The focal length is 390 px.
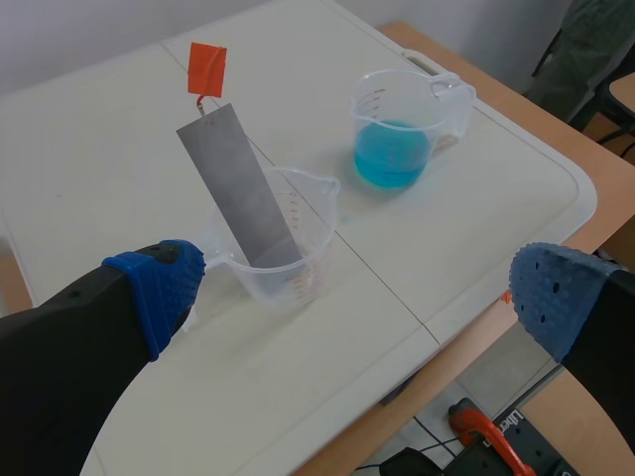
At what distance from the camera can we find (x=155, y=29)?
0.667 meters

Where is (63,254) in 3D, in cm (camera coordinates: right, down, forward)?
(-23.5, 0.8, 35.3)

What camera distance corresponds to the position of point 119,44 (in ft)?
2.128

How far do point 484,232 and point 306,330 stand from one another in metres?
0.196

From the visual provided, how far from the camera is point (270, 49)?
53.5 cm

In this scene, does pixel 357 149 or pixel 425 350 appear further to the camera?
pixel 357 149

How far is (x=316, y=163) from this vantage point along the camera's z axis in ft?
1.379

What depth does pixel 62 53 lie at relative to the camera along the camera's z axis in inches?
23.87

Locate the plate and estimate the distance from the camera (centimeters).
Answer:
(239, 182), 29.4 centimeters

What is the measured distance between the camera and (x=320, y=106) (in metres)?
0.471

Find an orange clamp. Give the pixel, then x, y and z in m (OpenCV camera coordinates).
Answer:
(499, 443), at (0.203, 0.225, 0.439)

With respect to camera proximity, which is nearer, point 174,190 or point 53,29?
point 174,190

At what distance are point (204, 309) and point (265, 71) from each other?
33.5cm

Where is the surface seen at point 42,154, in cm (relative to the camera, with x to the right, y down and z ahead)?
(-30.4, -10.0, 42.1)

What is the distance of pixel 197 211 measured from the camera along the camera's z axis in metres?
0.385

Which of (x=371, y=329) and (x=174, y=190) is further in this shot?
(x=174, y=190)

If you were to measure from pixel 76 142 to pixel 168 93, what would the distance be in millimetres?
121

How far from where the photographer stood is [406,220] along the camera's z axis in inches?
14.98

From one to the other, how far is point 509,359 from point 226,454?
1.182m
